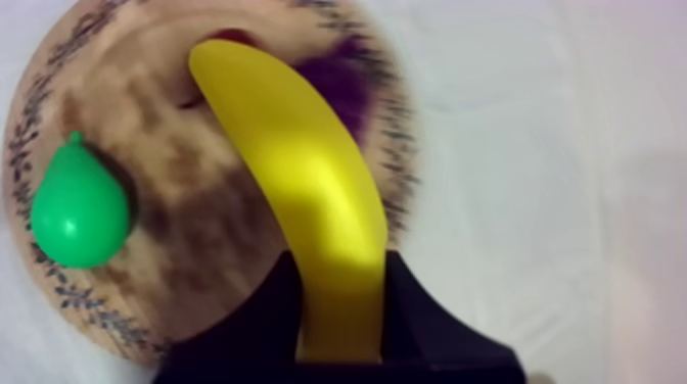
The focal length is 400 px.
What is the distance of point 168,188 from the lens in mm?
247

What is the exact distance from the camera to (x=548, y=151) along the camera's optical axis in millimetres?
355

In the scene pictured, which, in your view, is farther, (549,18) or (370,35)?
(549,18)

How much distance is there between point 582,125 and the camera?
1.222 feet

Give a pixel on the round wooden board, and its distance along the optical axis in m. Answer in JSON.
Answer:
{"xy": [194, 235], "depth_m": 0.254}

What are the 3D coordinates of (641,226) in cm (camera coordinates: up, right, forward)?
(-3.6, 31.8, 35.6)

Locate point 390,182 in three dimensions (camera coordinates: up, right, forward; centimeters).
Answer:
(0.8, 2.6, 28.9)

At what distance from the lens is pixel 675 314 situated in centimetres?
33.2

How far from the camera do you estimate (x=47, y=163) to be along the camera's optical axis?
8.33 inches

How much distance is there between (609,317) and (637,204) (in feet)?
0.521

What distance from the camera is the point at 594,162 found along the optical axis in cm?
38.3

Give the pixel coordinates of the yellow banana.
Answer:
(296, 153)

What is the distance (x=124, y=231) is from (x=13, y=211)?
104 millimetres

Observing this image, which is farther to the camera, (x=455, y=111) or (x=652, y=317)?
(x=652, y=317)

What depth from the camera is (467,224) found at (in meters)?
0.327

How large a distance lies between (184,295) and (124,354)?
6.6cm

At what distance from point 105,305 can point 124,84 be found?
15.3 cm

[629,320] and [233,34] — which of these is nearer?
[233,34]

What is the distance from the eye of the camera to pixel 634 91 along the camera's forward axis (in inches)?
12.63
